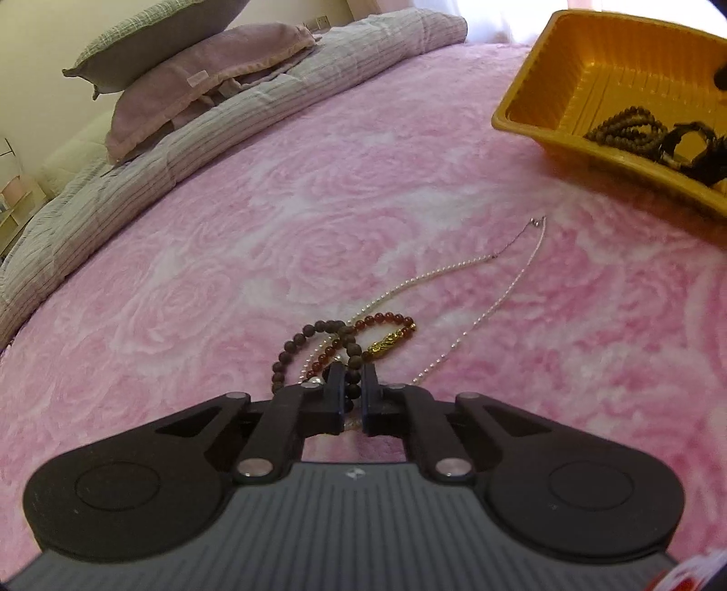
Determine the distance from the point at (538, 303) to the point at (527, 439).
A) 77 mm
B) 122 mm
Answer: B
Compute the depth difference, the point at (566, 52) minus the point at (295, 420).
A) 96 mm
B) 287 mm
C) 166 mm
D) 495 mm
Answer: C
How much more remote from the camera is the point at (550, 118) than the point at (527, 439)?
A) 408 mm
B) 203 mm
Answer: B
What's the z-distance of the point at (259, 16) from the camera?
A) 1408 mm
B) 188 mm
C) 368 mm
D) 719 mm
Answer: A
For this image, is the point at (538, 303) less than 100 mm away from the camera?
A) No
B) Yes
Answer: A
Roughly how far is the point at (295, 420) from the point at (566, 52) in the actual scene?
A) 47 mm
B) 200 mm
C) 415 mm
D) 97 mm
Answer: C
How far do you reckon the point at (143, 487) is from the point at (259, 16)?
A) 1101 mm
B) 2144 mm
C) 566 mm
Answer: B
